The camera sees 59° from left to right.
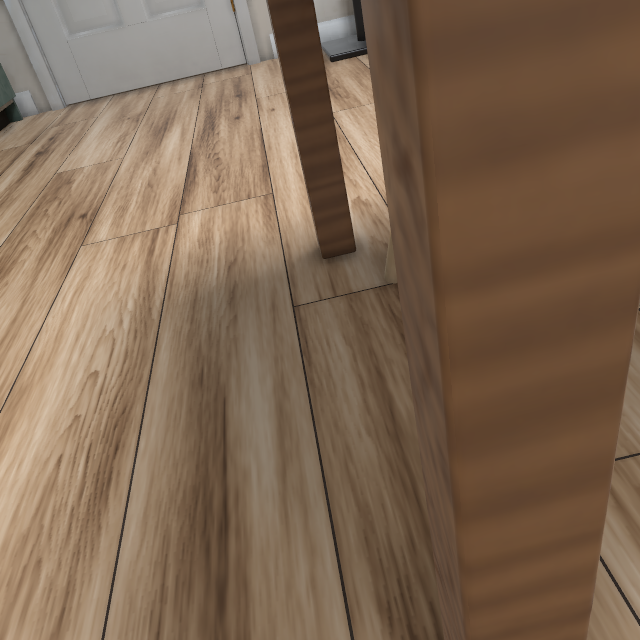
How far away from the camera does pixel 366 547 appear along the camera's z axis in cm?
48.1

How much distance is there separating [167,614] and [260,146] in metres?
1.20

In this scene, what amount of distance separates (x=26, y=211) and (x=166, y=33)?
1296 millimetres

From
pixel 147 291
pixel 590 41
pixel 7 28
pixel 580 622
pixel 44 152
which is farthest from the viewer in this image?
pixel 7 28

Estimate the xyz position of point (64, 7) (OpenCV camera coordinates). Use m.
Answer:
(-0.996, -1.219, 2.226)

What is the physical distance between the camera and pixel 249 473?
1.877 ft

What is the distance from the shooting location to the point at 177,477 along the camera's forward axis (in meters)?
0.59

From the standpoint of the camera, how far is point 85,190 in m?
1.43

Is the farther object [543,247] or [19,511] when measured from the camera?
[19,511]

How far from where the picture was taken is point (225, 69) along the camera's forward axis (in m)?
2.43

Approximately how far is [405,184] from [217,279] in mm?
791

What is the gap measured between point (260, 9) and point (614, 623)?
2458 mm

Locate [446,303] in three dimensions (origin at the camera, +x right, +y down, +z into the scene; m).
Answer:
(0.032, -0.004, 0.144)

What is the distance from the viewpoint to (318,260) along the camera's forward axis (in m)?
0.91

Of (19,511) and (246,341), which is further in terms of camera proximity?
(246,341)

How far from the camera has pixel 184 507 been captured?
55.2 cm

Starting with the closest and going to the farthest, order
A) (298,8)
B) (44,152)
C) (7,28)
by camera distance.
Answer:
(298,8) < (44,152) < (7,28)

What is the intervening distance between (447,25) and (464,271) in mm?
55

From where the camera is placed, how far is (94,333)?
0.85 metres

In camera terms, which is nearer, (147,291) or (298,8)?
(298,8)

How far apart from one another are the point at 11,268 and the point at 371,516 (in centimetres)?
92.9

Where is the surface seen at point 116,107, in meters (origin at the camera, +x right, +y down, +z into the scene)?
(-0.787, -0.822, 2.208)

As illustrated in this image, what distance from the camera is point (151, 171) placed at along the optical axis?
145.3 centimetres
